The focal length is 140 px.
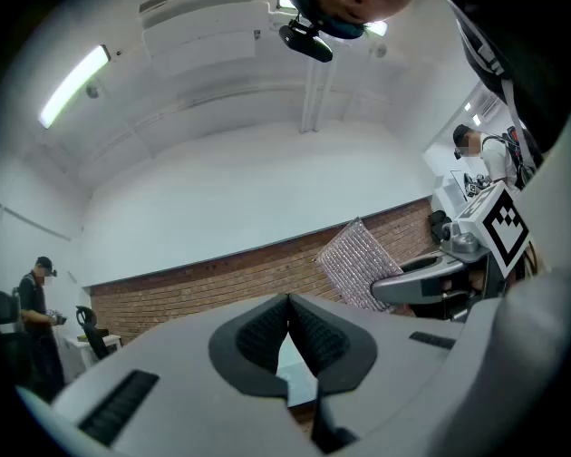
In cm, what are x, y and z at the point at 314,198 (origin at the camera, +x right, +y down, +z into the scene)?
(29.3, -31.4, 136.7)

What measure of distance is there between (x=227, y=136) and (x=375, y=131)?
259.8 centimetres

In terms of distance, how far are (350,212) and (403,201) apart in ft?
3.09

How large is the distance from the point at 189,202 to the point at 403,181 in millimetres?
2828

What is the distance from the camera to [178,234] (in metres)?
1.14

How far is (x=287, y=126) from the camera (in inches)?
69.35

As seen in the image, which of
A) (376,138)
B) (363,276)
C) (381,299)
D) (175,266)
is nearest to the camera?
(381,299)

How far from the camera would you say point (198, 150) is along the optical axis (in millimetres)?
1518

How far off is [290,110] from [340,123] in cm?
91.7

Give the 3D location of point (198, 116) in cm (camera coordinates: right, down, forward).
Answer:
(-116.9, -149.8, 134.8)

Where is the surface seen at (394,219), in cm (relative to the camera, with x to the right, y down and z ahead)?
(143.3, -11.2, 150.4)

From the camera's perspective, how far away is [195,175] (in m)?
1.38

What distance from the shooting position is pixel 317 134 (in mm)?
1738

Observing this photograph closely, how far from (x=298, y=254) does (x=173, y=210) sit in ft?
4.55

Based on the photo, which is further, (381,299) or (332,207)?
(332,207)

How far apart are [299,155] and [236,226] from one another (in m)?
1.13

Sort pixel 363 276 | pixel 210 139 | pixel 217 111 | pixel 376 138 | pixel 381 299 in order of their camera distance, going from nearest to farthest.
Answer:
pixel 381 299 → pixel 363 276 → pixel 217 111 → pixel 210 139 → pixel 376 138

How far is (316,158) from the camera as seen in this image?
5.124 ft

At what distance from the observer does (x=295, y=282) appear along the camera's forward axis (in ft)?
3.98

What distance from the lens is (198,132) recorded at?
60.38 inches

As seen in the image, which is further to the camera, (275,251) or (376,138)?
(376,138)

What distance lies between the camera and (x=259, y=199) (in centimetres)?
132.0
